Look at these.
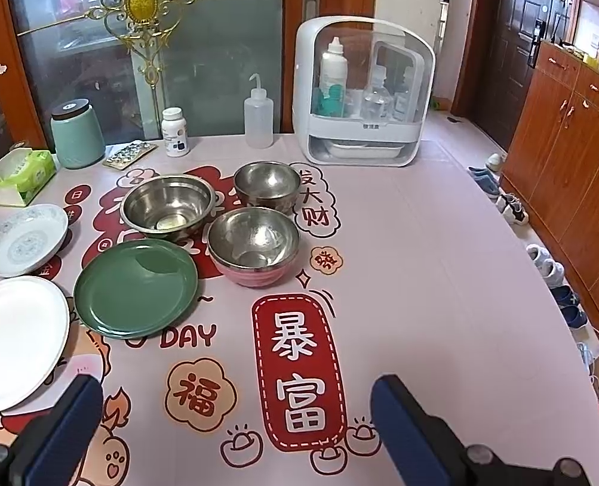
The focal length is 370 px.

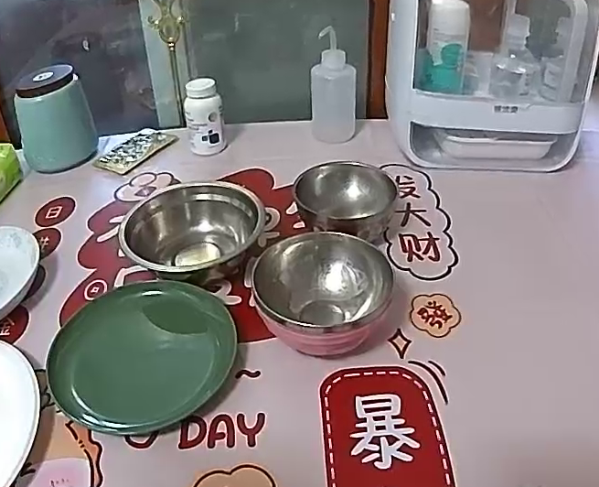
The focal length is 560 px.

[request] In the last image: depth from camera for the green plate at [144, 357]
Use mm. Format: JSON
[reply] {"answer_mm": 482}
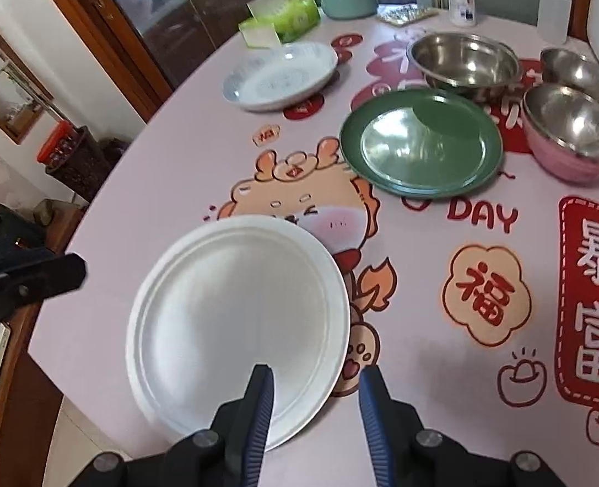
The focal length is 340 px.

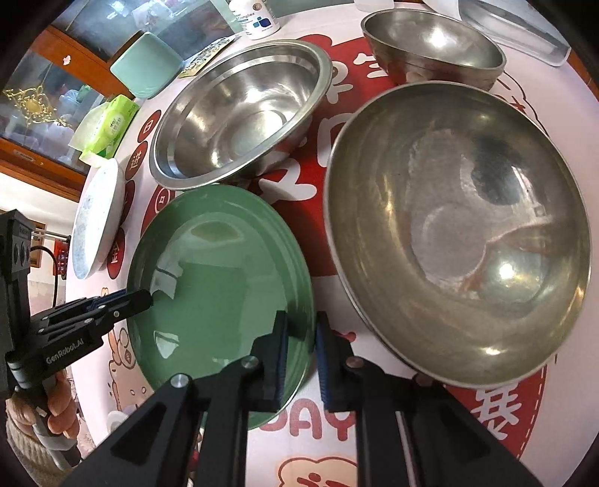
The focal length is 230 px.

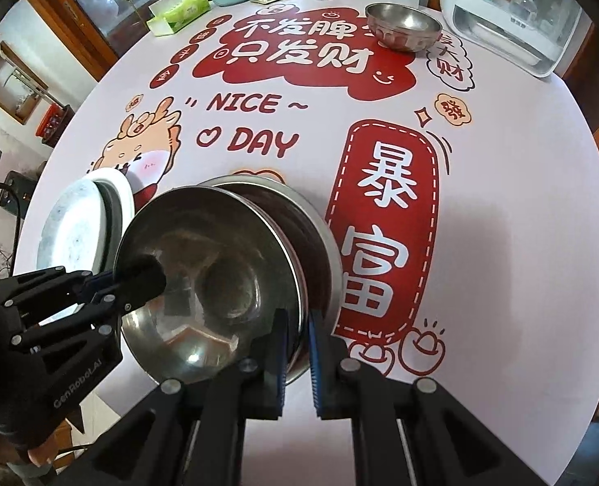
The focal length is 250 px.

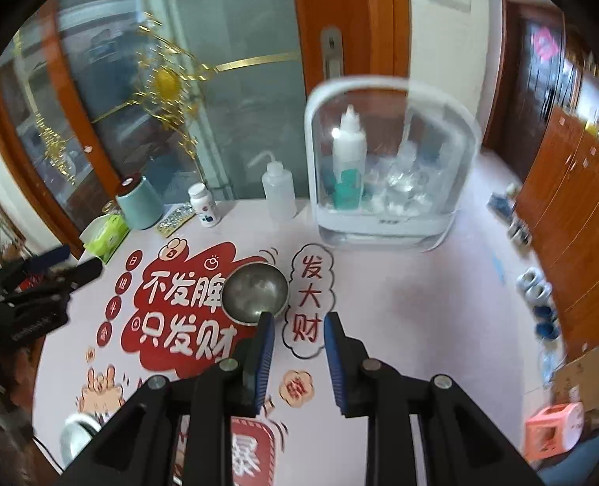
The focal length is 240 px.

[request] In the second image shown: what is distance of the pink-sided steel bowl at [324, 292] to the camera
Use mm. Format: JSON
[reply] {"answer_mm": 496}
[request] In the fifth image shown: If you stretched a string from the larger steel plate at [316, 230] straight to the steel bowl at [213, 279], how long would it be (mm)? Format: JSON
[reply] {"answer_mm": 73}
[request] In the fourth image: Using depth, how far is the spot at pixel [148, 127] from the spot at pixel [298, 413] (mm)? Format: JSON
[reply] {"answer_mm": 402}
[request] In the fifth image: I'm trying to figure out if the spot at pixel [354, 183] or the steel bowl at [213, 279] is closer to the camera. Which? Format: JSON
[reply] {"answer": "steel bowl at [213, 279]"}
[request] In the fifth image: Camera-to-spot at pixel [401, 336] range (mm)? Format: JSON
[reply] {"answer_mm": 175}
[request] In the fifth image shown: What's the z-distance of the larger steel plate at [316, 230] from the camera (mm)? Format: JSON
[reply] {"answer_mm": 153}
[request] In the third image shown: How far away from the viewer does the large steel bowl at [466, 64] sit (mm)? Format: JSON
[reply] {"answer_mm": 381}
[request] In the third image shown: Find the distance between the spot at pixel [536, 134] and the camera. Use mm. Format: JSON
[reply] {"answer_mm": 249}
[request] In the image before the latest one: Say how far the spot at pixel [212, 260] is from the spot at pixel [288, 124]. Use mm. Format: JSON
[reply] {"answer_mm": 166}
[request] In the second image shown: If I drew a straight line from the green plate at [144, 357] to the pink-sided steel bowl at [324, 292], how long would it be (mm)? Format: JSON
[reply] {"answer_mm": 172}
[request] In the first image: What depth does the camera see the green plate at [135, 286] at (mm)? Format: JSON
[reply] {"answer_mm": 462}
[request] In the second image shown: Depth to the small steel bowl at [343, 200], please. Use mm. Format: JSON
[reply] {"answer_mm": 608}
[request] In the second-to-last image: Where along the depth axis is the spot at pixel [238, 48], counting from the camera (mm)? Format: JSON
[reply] {"answer_mm": 299}
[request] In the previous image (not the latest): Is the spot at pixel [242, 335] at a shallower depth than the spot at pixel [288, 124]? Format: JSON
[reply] {"answer": true}
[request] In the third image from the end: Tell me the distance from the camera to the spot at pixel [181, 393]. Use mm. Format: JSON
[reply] {"answer_mm": 59}
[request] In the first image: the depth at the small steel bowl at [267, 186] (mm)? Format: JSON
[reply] {"answer_mm": 604}
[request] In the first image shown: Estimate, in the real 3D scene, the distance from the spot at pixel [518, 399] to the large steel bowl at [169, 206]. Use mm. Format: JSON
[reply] {"answer_mm": 609}
